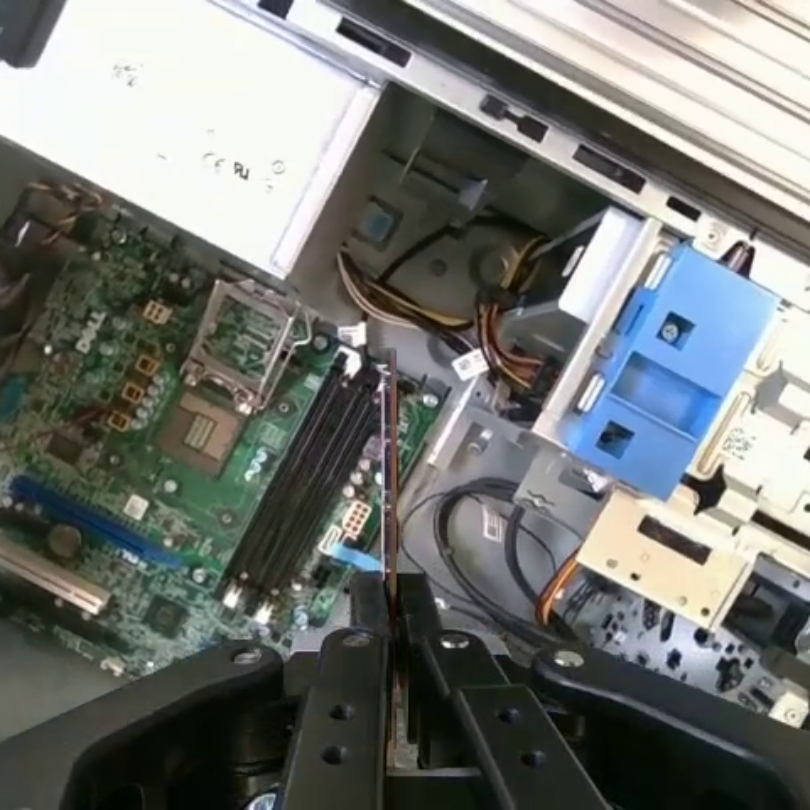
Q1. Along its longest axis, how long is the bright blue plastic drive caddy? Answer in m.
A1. 0.08 metres

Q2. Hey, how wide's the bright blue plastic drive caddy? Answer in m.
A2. 0.05 metres

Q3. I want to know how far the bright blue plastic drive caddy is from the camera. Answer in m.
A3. 0.23 metres

